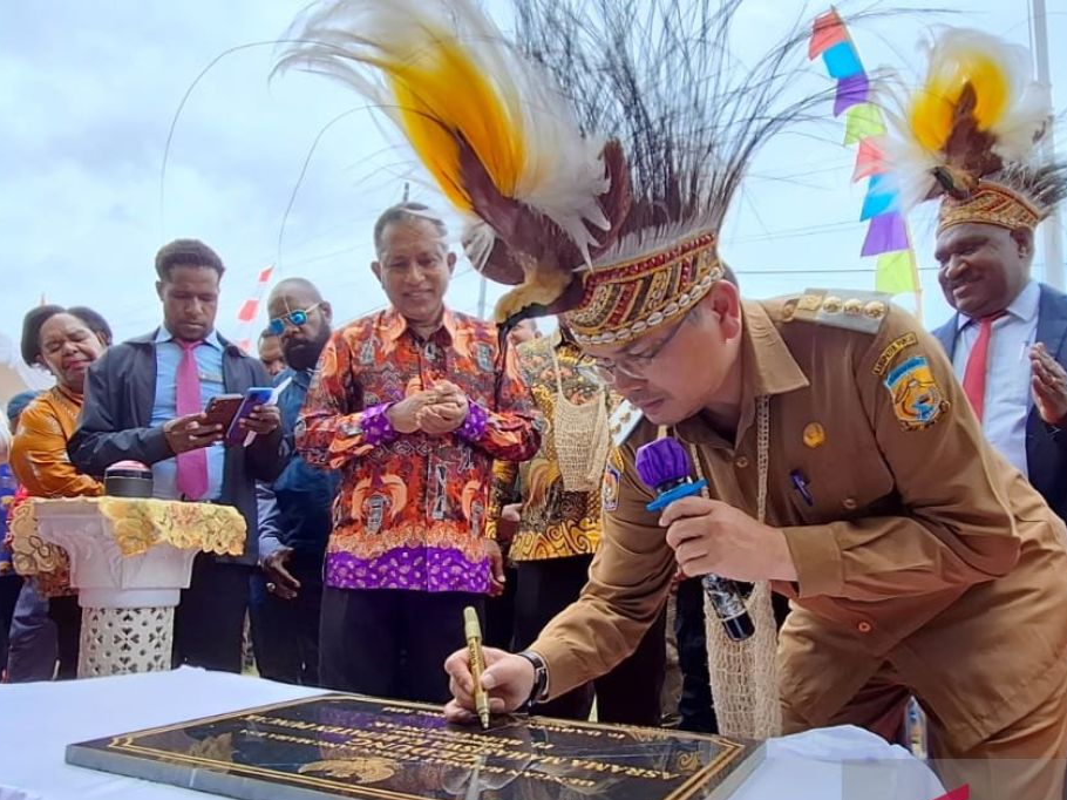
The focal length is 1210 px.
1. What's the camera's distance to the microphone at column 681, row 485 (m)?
1.354 m from the camera.
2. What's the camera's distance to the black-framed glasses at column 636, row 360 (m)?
1.405 m from the camera.
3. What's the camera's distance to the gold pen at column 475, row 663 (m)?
1.350 m from the camera.
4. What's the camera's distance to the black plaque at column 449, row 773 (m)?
1.088 m from the camera.
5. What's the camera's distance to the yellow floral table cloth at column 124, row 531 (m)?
1.947 m from the camera.
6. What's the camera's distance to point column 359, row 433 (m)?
2.147 m from the camera.
